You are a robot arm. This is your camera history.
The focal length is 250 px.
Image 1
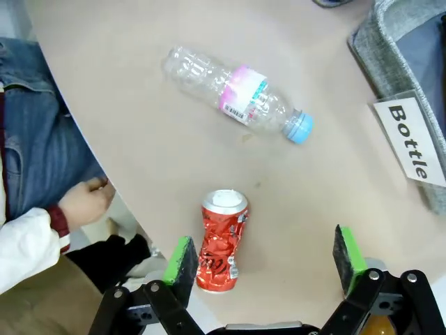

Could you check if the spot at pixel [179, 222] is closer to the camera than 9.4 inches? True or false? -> false
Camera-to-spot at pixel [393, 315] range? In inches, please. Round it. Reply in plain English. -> About 3 inches.
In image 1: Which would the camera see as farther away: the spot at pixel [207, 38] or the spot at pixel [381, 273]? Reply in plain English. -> The spot at pixel [207, 38] sits farther back.
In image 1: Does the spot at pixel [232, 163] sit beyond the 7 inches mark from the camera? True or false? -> true
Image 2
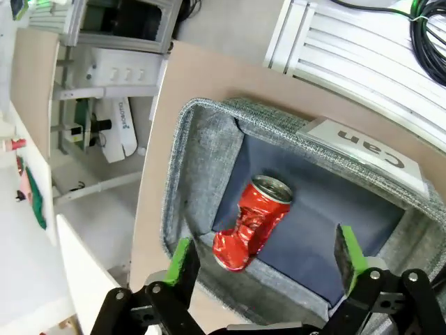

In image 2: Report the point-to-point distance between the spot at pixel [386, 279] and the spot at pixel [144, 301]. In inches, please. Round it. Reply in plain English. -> About 4 inches apart.
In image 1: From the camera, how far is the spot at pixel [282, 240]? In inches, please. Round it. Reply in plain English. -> Approximately 13 inches.
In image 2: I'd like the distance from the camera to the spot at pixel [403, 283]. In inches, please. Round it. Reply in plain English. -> About 3 inches from the camera.
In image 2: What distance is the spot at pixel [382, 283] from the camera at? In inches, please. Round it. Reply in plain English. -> That's 3 inches.
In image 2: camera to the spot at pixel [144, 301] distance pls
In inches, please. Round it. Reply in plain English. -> It's 4 inches away.
